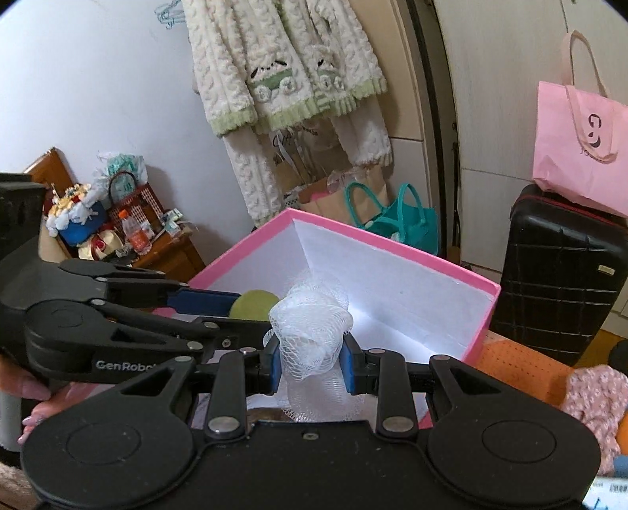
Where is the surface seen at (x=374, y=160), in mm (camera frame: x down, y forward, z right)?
(-355, 1057, 228)

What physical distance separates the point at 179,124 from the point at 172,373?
1.360m

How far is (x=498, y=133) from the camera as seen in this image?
65.0cm

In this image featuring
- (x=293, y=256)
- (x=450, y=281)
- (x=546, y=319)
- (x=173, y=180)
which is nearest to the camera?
(x=450, y=281)

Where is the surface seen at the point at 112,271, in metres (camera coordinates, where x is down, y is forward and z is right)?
(0.009, 0.172, -0.141)

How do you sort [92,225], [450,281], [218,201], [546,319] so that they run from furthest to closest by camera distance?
1. [218,201]
2. [92,225]
3. [546,319]
4. [450,281]

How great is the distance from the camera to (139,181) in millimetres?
1023

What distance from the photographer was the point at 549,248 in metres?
0.525

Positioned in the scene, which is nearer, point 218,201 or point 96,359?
point 96,359

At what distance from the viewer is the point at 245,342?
0.154 metres

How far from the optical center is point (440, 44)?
773mm

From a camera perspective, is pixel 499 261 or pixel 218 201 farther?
pixel 218 201

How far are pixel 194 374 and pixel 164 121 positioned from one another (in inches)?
53.06

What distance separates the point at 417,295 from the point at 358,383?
134 mm

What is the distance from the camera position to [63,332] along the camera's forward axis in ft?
0.273

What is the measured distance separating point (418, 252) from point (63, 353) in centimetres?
20.7

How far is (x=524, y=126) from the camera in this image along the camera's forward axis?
0.580m

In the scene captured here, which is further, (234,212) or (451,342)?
(234,212)

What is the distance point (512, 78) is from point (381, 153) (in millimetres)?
585

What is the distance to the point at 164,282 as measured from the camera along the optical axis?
18.6 centimetres

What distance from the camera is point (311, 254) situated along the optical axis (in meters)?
0.313

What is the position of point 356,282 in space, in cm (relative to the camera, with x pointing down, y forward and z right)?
(2.6, 27.9, 4.0)

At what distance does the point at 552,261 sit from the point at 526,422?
2.323 ft
